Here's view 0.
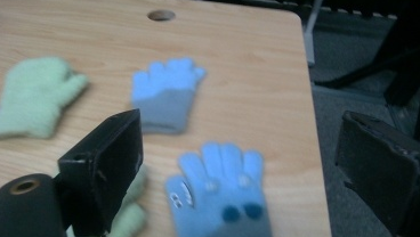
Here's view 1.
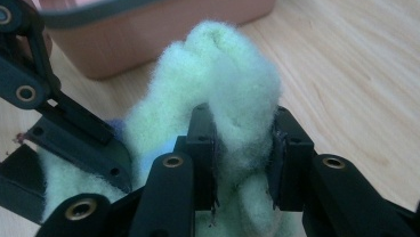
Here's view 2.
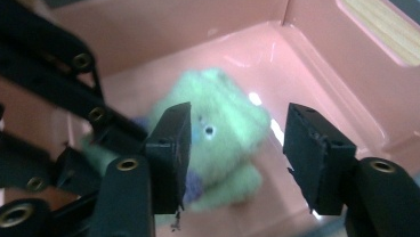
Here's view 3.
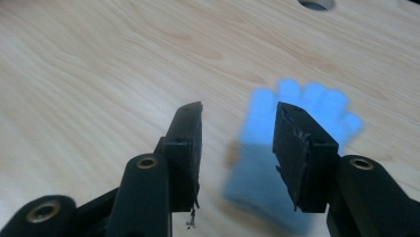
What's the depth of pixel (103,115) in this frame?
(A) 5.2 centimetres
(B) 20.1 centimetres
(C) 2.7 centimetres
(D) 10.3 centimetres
(B) 20.1 centimetres
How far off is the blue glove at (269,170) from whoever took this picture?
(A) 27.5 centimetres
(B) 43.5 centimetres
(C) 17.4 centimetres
(C) 17.4 centimetres
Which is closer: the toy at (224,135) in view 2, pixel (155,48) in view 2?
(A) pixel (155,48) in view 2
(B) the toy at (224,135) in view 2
(B) the toy at (224,135) in view 2
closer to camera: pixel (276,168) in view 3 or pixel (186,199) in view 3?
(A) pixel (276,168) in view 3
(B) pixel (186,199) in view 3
(B) pixel (186,199) in view 3
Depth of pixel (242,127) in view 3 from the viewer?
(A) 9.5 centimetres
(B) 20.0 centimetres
(B) 20.0 centimetres
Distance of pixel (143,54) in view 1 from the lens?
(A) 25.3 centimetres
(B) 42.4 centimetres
(A) 25.3 centimetres
